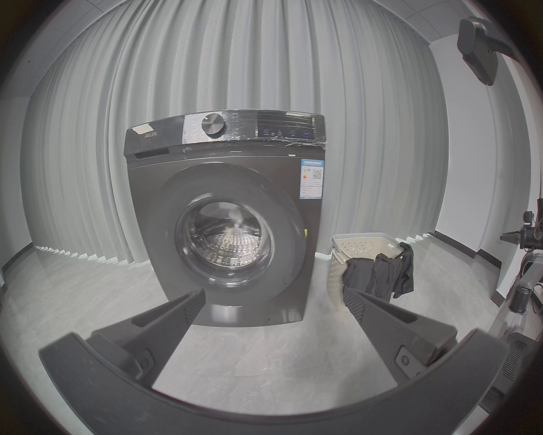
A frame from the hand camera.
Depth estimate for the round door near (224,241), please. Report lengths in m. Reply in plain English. Relative to the camera, the round door near (224,241) sits at a depth of 0.514 metres.
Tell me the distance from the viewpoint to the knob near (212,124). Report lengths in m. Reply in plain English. The image puts the knob near (212,124) at a depth of 0.309 metres.
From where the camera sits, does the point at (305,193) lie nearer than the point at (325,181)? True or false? true
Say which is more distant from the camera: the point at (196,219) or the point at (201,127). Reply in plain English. Between the point at (196,219) and the point at (201,127), the more distant from the lens is the point at (196,219).
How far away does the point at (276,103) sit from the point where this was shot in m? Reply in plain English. The z-distance from the camera to the point at (276,103) is 0.739 metres.
